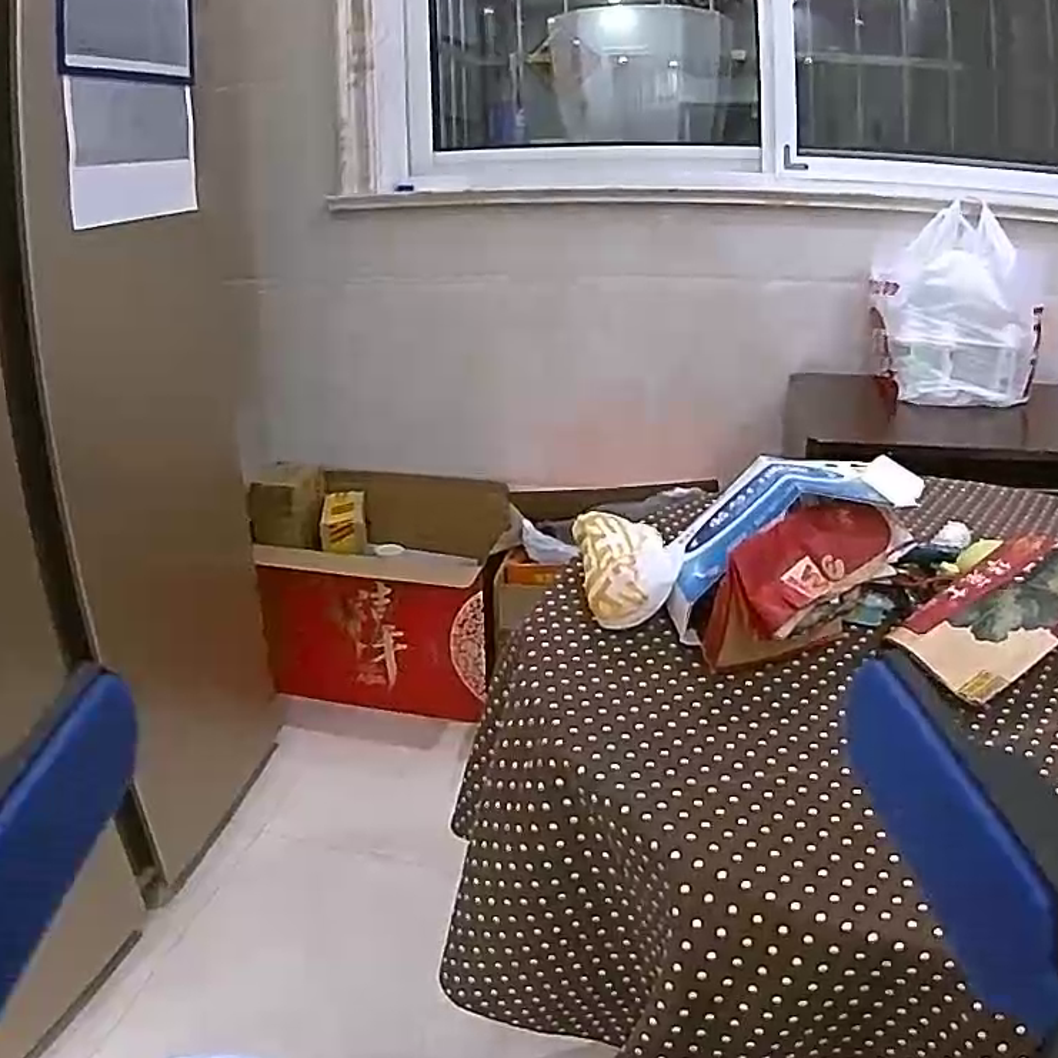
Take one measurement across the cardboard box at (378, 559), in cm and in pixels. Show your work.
Real size ~ 44.6 cm
Opposite edges: (358, 704), (390, 475)
Size in pixels = sqrt((390 - 358)**2 + (704 - 475)**2) = 231 px
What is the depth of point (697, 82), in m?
1.511
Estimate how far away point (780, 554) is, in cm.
47.5
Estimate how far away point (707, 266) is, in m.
1.461
